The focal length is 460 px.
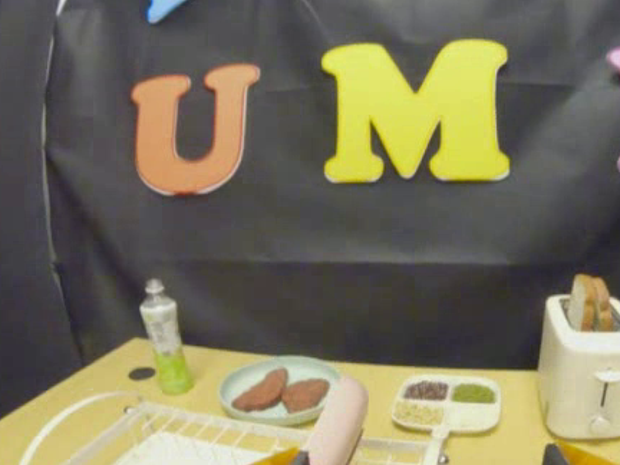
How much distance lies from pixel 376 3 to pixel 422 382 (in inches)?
32.32

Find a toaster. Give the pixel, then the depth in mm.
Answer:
[593, 375], 455 mm

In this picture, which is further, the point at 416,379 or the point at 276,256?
the point at 276,256

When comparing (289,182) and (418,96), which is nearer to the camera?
(418,96)

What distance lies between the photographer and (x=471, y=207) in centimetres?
81.6

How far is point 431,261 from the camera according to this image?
2.779 feet

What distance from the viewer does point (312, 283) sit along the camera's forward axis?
923mm

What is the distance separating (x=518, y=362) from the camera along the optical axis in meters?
0.813

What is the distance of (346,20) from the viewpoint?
2.768 feet

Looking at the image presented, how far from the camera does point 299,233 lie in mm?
921

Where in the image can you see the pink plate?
[333, 442]

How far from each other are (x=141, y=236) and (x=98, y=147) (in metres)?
0.282

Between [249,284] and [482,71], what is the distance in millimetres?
674

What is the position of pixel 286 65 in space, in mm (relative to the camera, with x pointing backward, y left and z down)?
(-894, 66, -391)

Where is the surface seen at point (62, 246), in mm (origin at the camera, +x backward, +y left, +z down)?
(-1090, 664, 20)

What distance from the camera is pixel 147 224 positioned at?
3.354ft

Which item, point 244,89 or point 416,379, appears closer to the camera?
point 416,379

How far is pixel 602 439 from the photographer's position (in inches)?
17.90

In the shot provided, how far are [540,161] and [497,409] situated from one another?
514mm
